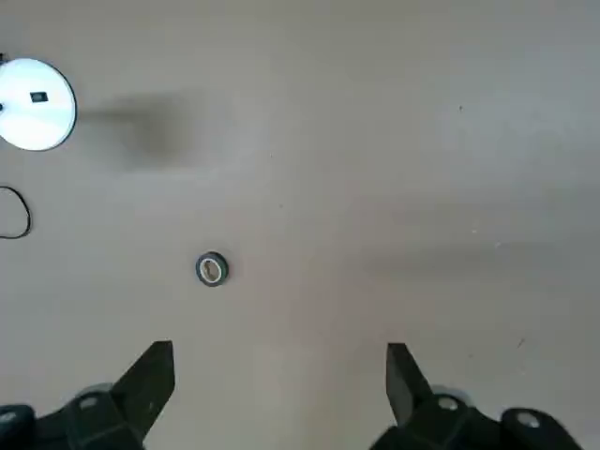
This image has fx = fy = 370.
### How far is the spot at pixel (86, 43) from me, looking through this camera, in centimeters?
56.2 cm

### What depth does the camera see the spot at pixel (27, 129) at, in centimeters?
57.0 cm

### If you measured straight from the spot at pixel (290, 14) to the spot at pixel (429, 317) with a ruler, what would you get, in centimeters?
52.6 cm

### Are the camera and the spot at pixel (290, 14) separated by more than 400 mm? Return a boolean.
True

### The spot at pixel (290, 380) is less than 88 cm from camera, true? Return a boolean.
True

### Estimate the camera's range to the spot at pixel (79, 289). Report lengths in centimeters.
62.5 cm

